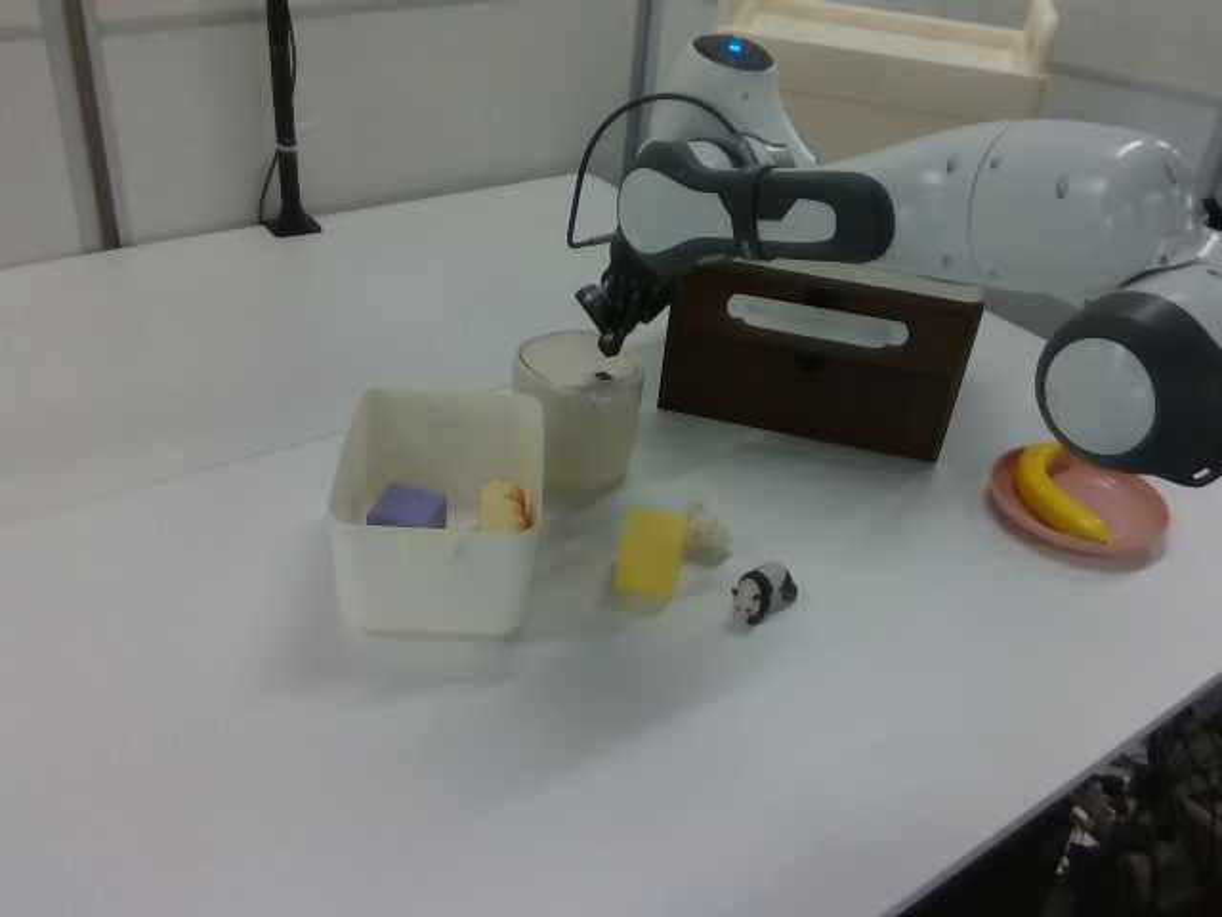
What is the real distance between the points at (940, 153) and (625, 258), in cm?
38.9
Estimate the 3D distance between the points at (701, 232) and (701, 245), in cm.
1.1
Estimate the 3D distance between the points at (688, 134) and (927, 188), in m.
0.274
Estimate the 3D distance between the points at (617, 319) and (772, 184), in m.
0.367
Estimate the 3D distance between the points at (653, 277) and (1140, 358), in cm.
54.6
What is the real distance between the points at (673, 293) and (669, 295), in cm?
0.5
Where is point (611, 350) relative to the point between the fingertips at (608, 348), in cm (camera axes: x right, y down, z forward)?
0.4, 0.3, -1.3
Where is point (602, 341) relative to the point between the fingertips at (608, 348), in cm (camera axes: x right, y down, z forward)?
-0.6, -0.6, -2.1
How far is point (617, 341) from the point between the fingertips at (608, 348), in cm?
2.5
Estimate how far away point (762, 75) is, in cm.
94.4
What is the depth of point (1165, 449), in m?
0.636
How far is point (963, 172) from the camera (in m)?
0.747
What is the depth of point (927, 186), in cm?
76.1
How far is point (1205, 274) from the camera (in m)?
0.669
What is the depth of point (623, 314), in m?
1.154
